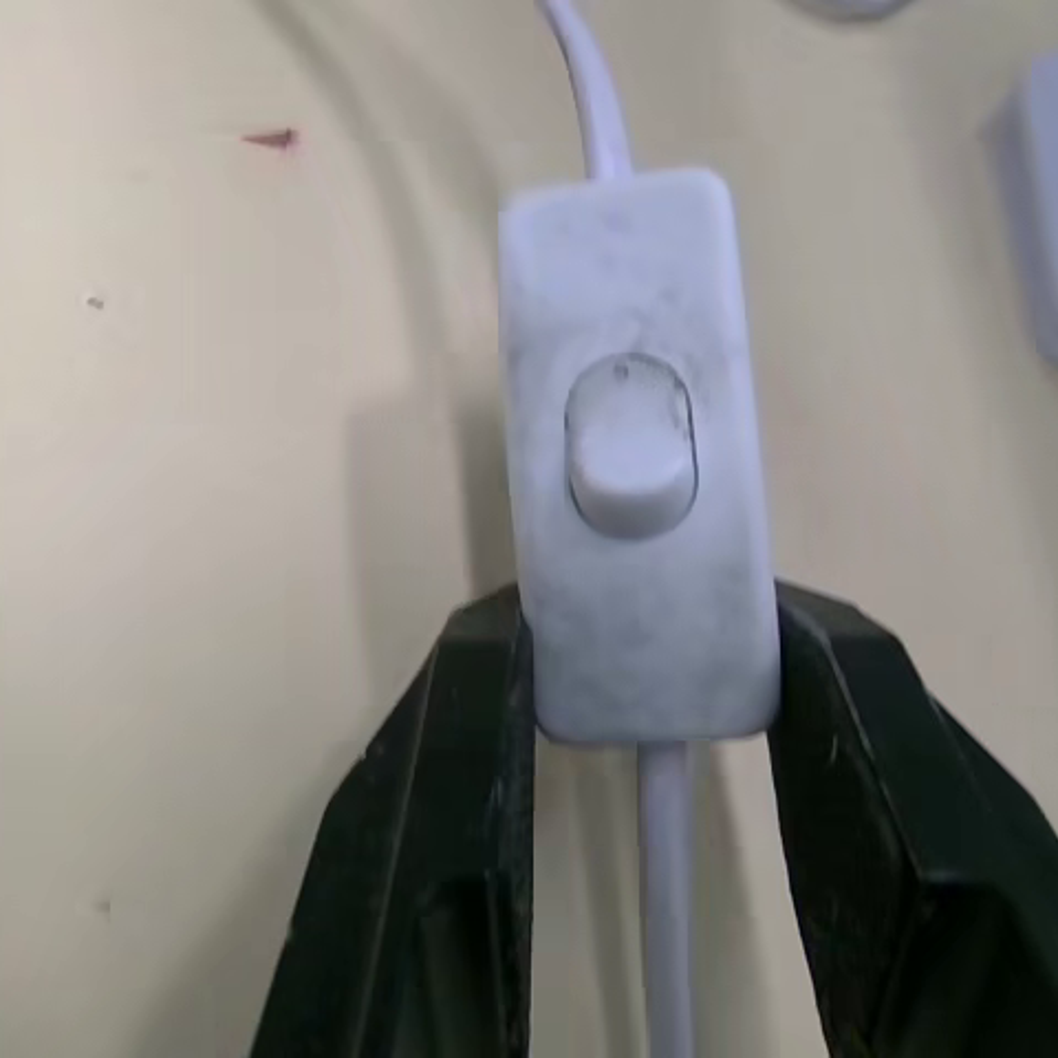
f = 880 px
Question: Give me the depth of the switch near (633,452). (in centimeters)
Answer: About 8.0 cm.

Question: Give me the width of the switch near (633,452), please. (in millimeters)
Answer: I'd say 12 mm.

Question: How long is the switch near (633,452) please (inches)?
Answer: 0.7 in, roughly.

